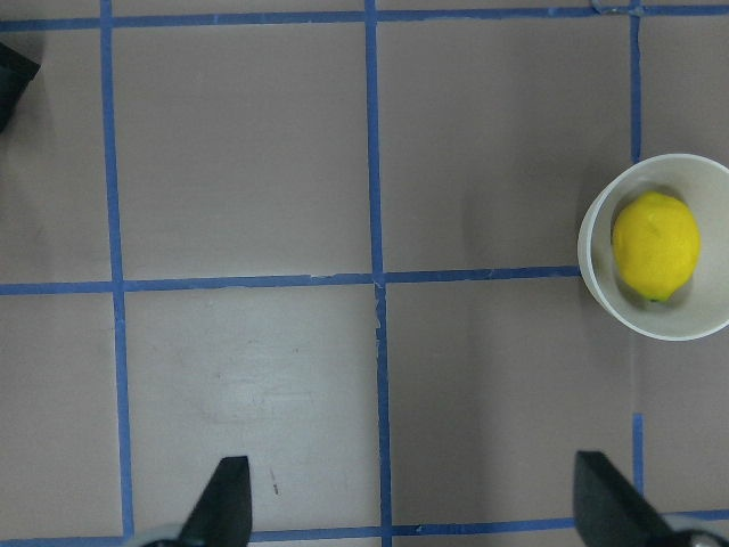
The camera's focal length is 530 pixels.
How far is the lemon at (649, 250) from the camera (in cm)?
46.3
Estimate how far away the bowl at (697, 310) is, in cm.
44.5
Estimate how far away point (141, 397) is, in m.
0.50
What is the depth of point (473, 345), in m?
0.50
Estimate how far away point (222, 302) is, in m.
0.49
